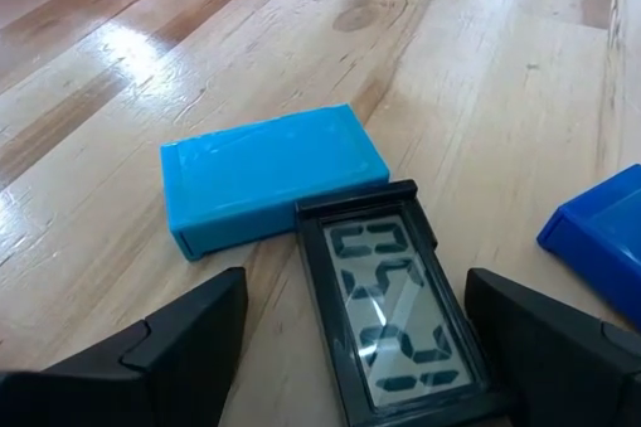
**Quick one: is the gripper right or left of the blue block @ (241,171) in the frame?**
Right

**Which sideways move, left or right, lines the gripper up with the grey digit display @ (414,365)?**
Right

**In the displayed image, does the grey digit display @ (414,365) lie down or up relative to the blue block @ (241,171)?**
Down

